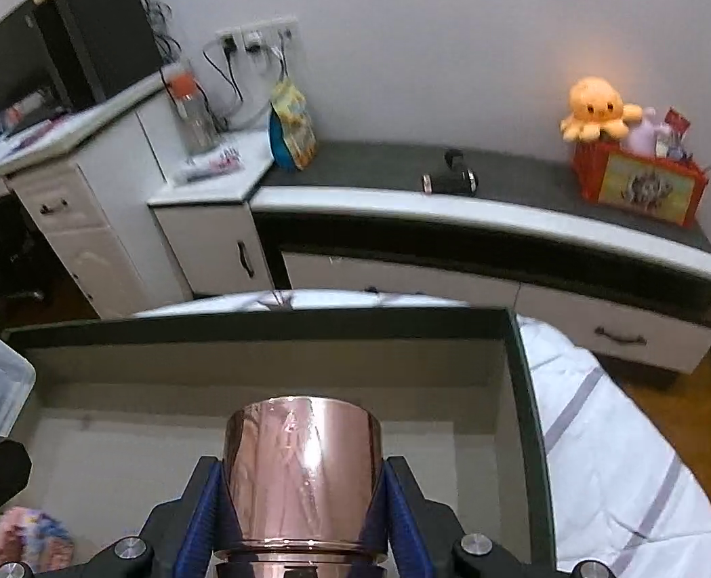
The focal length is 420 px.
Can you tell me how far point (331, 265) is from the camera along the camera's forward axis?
1.03m

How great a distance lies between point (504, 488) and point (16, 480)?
0.18 meters

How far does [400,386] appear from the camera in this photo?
0.19 metres

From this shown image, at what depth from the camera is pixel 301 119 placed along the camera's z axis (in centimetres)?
104.7

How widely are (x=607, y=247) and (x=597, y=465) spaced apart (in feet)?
2.50

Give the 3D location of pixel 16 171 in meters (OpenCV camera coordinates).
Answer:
(-0.843, -0.354, 0.789)

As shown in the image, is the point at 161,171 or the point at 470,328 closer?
the point at 470,328

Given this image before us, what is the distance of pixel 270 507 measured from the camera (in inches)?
3.35

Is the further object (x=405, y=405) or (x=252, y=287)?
(x=252, y=287)

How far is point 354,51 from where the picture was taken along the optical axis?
99.2 centimetres

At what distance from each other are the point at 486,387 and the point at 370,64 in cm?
105.1

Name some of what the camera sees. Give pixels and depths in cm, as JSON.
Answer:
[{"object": "low cabinet", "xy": [477, 218], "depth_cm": 84.1}]

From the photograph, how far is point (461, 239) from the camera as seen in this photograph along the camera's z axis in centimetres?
88.1

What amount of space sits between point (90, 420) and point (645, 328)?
3.547 feet

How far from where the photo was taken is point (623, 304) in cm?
82.8

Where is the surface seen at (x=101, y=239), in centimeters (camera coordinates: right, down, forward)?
(-63.8, -15.3, 92.6)

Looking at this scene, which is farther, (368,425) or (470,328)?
(470,328)

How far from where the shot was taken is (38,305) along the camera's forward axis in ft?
4.77
